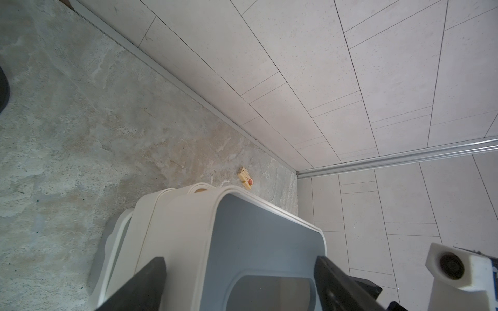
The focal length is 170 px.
### Would a move to the left bring the gripper in line with the small wooden block? Return a boolean.
False

### Tell me the along-axis distance from the gripper's tips to the small wooden block. Give it in inches. No need to be exact.
15 inches

